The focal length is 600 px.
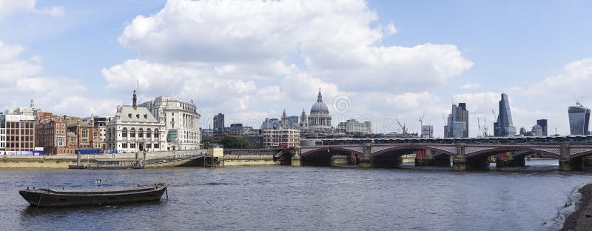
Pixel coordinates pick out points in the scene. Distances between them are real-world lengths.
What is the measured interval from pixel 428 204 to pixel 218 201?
25779 mm

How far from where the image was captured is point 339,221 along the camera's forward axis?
5878 cm

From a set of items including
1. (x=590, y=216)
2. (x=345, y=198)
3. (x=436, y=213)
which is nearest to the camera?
(x=590, y=216)

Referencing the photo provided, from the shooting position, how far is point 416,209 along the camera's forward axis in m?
66.9

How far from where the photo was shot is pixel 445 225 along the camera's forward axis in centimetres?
5606

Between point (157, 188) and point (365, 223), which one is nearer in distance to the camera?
point (365, 223)

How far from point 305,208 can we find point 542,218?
990 inches

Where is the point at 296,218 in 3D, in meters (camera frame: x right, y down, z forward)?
(0.04, 10.51, 60.62)

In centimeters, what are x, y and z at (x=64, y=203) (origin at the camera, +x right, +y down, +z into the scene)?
(-2602, 984, 6681)

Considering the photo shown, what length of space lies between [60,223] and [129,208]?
434 inches

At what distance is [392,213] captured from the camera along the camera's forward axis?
6400 centimetres

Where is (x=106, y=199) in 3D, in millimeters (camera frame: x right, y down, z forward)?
(-21970, 9721, 68938)

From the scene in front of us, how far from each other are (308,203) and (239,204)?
8.61 meters

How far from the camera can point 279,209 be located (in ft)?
220

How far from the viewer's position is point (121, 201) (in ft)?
231

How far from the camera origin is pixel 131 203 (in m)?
70.8

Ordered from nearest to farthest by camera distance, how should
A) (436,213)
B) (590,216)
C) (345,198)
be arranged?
1. (590,216)
2. (436,213)
3. (345,198)

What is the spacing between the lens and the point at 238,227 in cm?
5506

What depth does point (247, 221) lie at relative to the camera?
194 feet

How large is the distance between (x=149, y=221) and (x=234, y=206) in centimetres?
1348

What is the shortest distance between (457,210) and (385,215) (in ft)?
29.9

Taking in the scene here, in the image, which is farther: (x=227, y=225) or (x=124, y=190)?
(x=124, y=190)

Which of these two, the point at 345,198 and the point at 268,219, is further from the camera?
the point at 345,198
